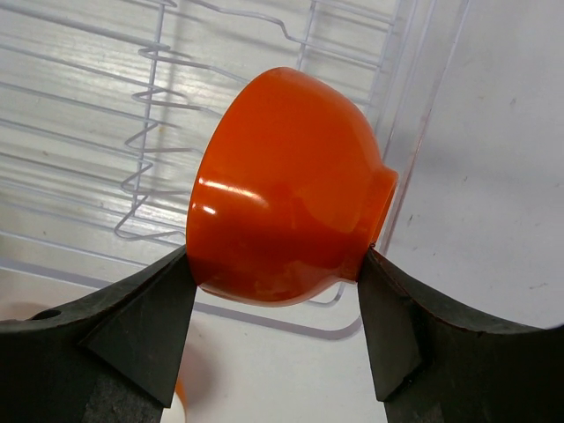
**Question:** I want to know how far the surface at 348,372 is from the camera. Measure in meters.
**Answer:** The depth is 0.363 meters.

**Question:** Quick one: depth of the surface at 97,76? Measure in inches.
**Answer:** Maybe 11.4 inches.

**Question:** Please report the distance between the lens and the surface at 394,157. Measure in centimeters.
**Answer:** Depth: 30.8 centimeters.

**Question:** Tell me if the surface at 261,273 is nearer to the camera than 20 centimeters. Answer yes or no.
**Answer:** Yes.

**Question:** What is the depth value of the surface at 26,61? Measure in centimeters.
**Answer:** 28.7 centimeters or so.

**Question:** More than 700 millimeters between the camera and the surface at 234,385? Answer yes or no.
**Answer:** No.

